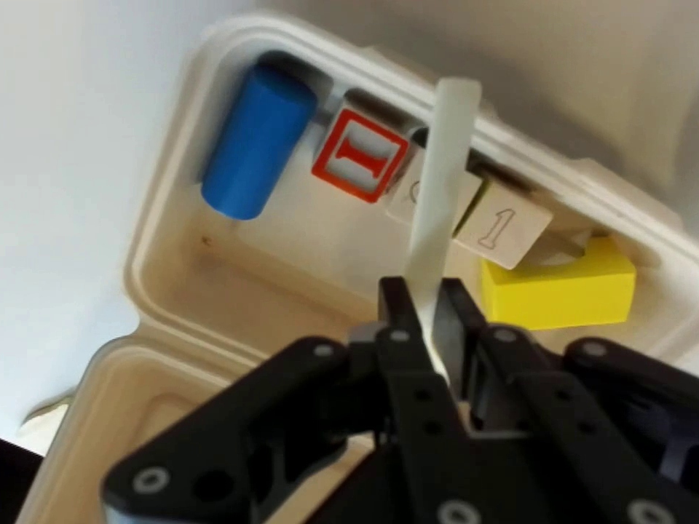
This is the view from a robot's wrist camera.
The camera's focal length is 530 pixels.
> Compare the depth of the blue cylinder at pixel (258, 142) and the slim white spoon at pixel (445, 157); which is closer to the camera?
slim white spoon
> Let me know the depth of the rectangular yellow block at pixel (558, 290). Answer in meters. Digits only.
0.242
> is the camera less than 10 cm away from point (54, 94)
No.
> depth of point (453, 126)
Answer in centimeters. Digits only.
15.1
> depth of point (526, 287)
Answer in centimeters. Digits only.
24.1
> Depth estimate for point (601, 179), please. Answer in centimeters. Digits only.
19.7
